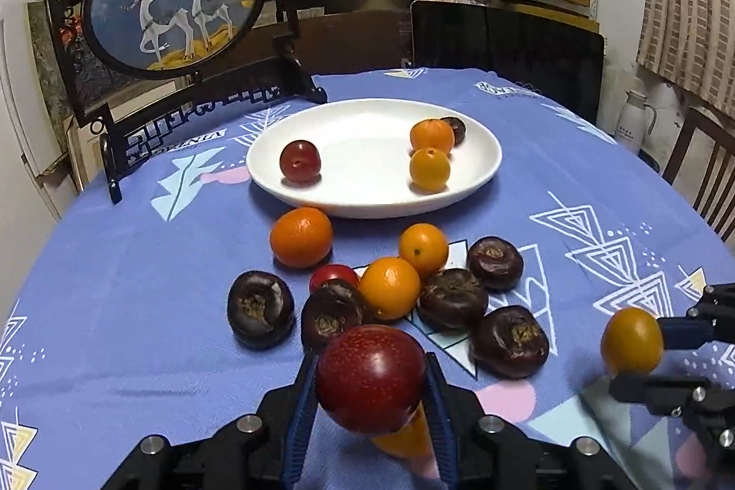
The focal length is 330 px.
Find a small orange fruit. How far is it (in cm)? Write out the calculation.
Pixel: (428, 165)
Opposite edges: (409, 169), (450, 169)
Apparent span = 450 - 409 = 41 px
Actual span ≈ 3.5 cm
Depth = focal length × actual span / apparent span = 330 × 3.5 / 41 = 28.2 cm
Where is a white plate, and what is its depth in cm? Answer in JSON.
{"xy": [360, 138], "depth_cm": 36.4}
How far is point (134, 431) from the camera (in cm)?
14.8
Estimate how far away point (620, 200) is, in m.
0.280
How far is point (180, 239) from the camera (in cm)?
27.0
